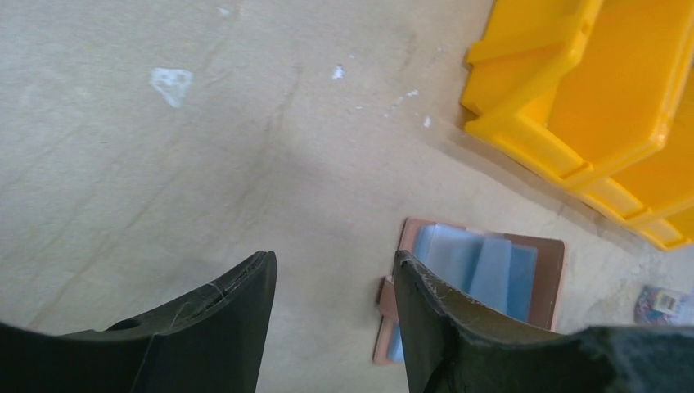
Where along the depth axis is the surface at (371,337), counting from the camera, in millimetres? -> 236 millimetres
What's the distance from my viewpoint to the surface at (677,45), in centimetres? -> 24.3 centimetres
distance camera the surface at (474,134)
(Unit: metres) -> 0.219 metres
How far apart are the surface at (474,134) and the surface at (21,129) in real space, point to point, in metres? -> 0.220 metres
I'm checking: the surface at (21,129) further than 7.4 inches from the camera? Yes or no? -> no
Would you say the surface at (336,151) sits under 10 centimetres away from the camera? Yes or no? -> no
